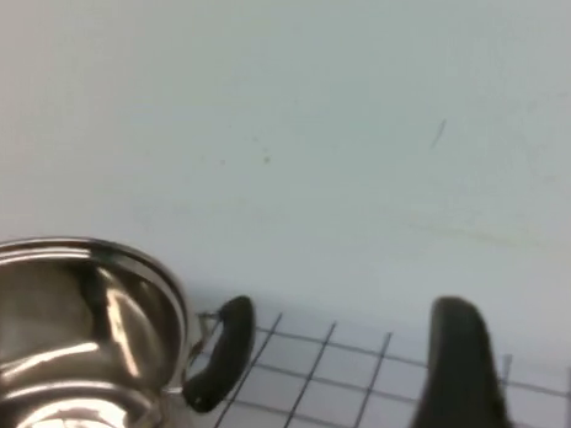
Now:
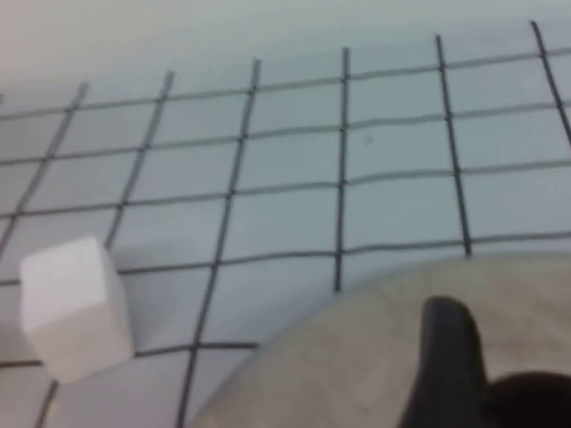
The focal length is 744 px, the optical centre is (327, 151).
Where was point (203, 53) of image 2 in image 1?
[410, 330]
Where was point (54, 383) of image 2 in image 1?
out of view
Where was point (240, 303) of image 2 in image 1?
out of view
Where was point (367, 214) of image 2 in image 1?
out of view
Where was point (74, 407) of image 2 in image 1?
out of view
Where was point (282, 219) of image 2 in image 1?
out of view
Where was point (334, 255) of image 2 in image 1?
out of view
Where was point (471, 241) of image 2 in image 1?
out of view
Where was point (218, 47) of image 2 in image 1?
[420, 329]
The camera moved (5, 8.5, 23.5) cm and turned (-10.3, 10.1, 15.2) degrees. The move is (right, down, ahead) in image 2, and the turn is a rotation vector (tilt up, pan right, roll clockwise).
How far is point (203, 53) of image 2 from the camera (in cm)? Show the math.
Match in image 1: (410, 330)
Lens distortion: small
Without the rotation = (410, 330) rotated by (10.3, -10.1, -15.2) degrees = (304, 183)
Parallax in y = 183 − 53 = 130 px
Pixels from centre = 183 − 151 = 32 px
Depth = (focal length × move down − pixels from centre × move ahead) ÷ parallax = (744 × 8.5 − 32 × 23.5) ÷ 130 = (6324 − 752) ÷ 130 = 5572 ÷ 130 = 42.9 cm
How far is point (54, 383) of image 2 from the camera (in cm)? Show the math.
Match in image 1: out of view, so can't triangulate
Estimated depth ≈ 26.8 cm
